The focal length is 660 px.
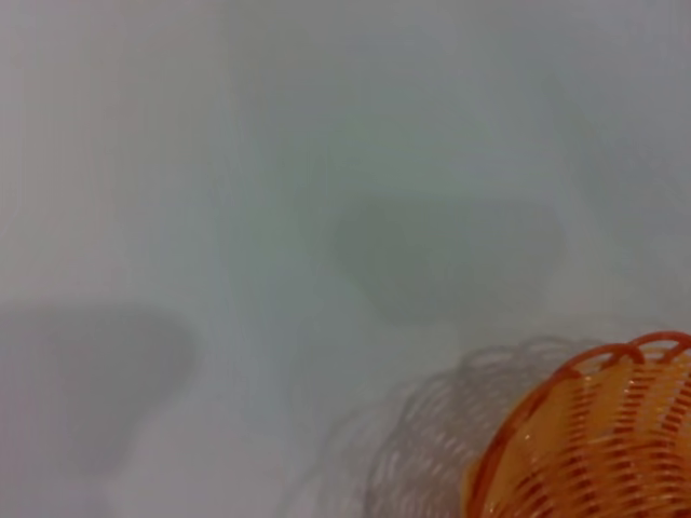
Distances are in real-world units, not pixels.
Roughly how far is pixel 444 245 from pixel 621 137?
0.140 metres

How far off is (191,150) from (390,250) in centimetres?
8.3

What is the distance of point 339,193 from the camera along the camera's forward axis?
0.257m

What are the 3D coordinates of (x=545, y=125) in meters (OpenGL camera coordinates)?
(0.101, 0.067, -0.322)

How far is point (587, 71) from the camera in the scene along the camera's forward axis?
354 mm

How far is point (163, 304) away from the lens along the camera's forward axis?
0.694ft

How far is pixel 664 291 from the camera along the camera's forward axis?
30.8cm

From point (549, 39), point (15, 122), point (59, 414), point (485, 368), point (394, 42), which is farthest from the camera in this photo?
point (549, 39)

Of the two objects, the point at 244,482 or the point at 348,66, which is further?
the point at 348,66

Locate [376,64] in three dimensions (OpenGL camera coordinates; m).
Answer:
(0.017, 0.088, -0.294)

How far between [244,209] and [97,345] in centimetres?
7.0

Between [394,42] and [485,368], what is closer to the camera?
[485,368]

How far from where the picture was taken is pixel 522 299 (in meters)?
0.272

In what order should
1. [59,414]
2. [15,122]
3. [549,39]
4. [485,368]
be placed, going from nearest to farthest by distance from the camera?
[59,414] < [15,122] < [485,368] < [549,39]

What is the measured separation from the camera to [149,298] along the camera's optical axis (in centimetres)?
21.0

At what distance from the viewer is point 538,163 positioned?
30.9 cm

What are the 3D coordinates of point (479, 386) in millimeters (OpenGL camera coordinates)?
(53, -47, -246)

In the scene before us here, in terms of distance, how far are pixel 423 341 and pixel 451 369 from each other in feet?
0.048

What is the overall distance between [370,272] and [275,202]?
0.044 metres

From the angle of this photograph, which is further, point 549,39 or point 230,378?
point 549,39

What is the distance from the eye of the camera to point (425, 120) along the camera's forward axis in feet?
0.957

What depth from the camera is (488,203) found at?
0.940 feet

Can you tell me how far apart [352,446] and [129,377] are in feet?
0.245
